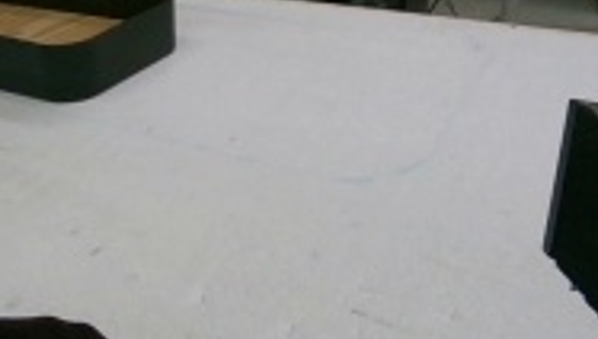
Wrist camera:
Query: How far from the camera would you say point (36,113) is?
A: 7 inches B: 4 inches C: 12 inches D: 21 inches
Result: C
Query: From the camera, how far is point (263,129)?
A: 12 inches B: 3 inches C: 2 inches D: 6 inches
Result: A
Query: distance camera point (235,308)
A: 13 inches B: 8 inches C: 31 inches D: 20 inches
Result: B
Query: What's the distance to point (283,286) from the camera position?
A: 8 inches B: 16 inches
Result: A
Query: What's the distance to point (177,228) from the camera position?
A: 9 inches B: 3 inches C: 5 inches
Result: A
